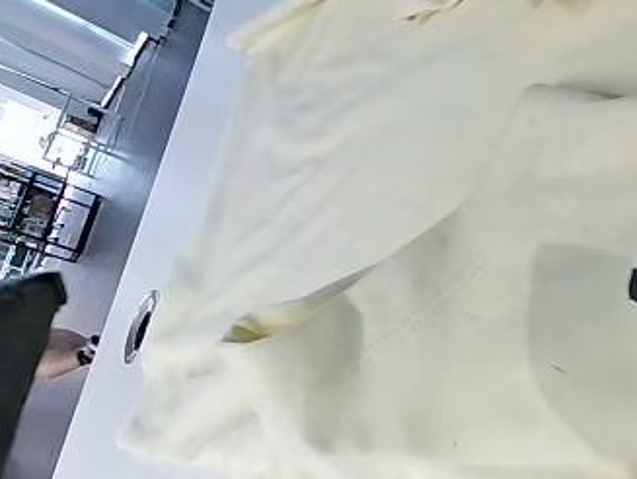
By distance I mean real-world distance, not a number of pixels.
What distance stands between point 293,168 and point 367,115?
72mm

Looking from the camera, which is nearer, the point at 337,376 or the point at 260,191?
the point at 337,376

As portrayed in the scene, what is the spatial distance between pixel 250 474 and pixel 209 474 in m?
0.07

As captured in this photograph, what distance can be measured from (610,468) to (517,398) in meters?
0.03

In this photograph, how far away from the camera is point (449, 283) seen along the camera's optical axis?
16.6 cm

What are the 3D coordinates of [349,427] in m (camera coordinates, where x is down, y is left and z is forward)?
(0.057, -0.009, 0.174)

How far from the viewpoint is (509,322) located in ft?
0.46

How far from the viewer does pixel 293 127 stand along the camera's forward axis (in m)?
0.36

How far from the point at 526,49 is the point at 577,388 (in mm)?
118

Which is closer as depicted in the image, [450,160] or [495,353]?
[495,353]

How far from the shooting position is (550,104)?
6.15 inches

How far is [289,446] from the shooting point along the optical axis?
0.626ft

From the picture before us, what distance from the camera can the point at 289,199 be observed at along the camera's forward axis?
33.2 cm

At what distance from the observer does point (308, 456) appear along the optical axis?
0.604 ft

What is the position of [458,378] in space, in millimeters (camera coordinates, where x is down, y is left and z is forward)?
(36, -37, 149)

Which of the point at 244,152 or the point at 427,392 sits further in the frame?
the point at 244,152

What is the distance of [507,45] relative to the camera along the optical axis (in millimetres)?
201
